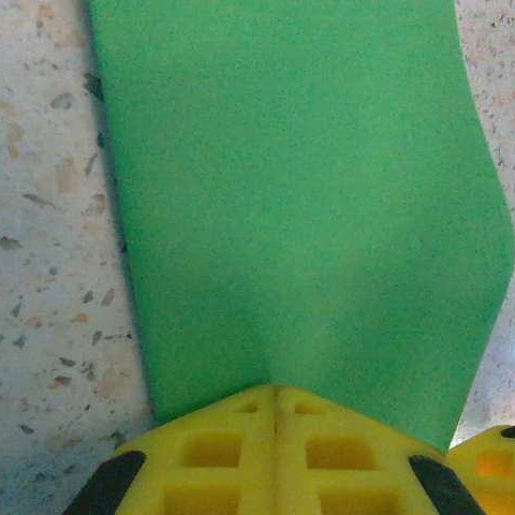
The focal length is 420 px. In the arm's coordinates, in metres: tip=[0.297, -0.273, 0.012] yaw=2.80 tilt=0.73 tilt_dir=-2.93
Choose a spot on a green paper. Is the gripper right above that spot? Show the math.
Green paper: pixel (315, 214)
Going straight down, the gripper lands at: (271, 408)
Error right in the image ≈ 0.011 m
Error up in the image ≈ 0.043 m
Image right, in the arm's axes = (cos(yaw), sin(yaw)) = (cos(2.80), sin(2.80)) = (-0.942, 0.335)
Image up, in the arm's axes = (-sin(yaw), cos(yaw)) = (-0.335, -0.942)
Move = error right · image right + error up · image up = 0.011 · (-0.942, 0.335) + 0.043 · (-0.335, -0.942) = (-0.025, -0.037) m
Goal = tip + move = (0.297, -0.273) + (-0.025, -0.037) = (0.272, -0.310) m
Length of the move = √((-0.025)² + (-0.037)²) = 0.045 m
Lined up (within 0.02 m)? 0.045 ≥ 0.02, so no
